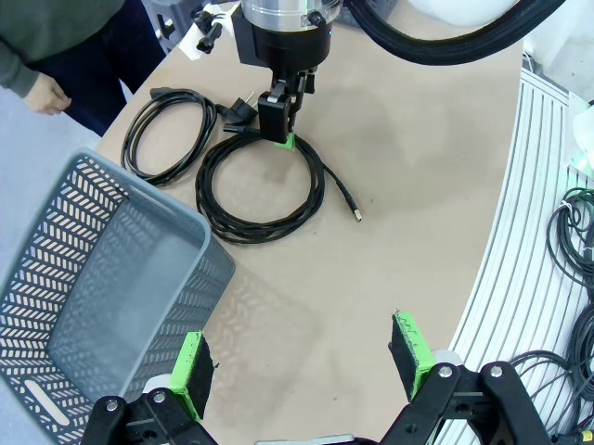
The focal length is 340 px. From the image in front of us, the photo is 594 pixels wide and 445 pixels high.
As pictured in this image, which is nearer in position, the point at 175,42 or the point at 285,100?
the point at 285,100

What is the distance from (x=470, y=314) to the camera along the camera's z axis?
502 millimetres

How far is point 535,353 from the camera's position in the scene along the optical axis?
1.490ft

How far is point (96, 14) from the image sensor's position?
1.817ft

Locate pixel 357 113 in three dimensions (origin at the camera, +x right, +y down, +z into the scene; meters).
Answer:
(0.088, -0.162, 0.455)

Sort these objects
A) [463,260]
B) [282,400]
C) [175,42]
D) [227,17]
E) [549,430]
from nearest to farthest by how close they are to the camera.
[227,17] → [282,400] → [463,260] → [549,430] → [175,42]

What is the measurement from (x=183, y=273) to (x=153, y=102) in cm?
28.6

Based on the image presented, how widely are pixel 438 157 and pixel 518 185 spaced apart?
271 millimetres

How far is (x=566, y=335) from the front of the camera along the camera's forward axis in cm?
46.3

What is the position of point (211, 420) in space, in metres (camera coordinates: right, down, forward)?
(-0.103, 0.234, 0.352)

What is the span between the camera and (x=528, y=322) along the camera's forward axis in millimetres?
483

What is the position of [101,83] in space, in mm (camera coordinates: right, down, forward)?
(-523, -386, 742)

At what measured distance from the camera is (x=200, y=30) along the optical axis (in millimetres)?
292

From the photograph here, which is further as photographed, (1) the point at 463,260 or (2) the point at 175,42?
(2) the point at 175,42

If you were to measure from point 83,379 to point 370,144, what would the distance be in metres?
0.518

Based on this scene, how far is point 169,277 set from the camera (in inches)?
15.94

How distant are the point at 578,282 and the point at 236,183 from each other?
0.642 meters

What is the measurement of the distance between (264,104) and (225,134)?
0.177 m

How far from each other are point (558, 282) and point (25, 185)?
7.632 ft

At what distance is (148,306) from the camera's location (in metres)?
0.396

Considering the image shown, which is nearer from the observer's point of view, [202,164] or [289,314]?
[289,314]

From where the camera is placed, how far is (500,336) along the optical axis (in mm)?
484

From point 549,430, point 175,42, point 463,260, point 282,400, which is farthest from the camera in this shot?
point 175,42
